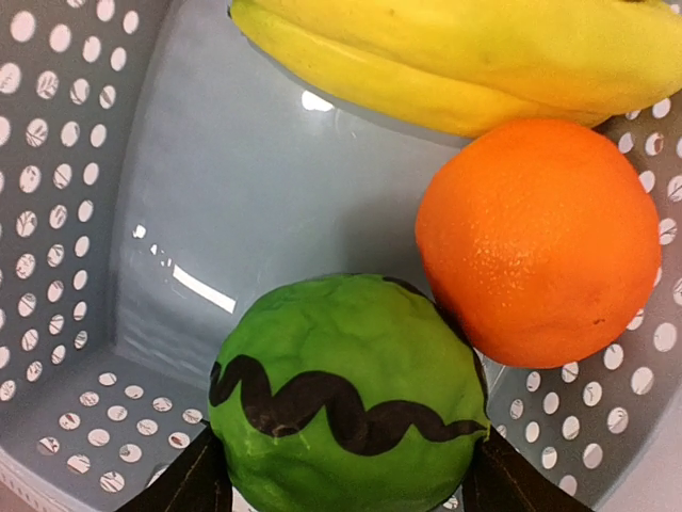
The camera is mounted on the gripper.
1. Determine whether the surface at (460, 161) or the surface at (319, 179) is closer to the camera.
surface at (460, 161)
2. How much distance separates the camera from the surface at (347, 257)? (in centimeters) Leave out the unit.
13.9
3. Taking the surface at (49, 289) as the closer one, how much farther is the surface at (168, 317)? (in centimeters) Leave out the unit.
4.5
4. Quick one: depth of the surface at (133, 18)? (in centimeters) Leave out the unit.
9.8
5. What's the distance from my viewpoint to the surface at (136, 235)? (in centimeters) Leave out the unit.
14.0
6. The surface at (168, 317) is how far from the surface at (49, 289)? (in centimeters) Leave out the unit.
5.7
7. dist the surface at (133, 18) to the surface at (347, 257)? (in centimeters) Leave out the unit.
12.4
